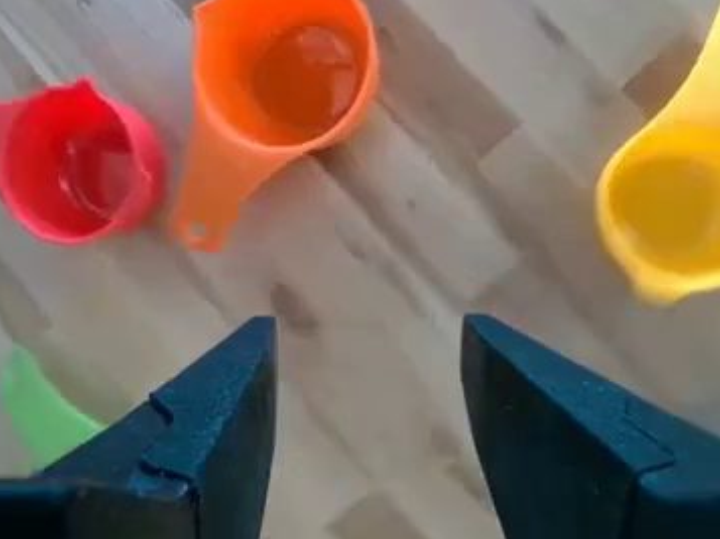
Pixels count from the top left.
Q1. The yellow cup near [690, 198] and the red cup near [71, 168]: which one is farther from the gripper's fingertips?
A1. red cup

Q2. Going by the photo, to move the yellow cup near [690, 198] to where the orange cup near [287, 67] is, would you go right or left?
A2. left

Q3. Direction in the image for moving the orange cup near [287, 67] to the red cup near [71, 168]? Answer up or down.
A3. down

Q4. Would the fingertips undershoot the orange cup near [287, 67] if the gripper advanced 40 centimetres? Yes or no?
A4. No

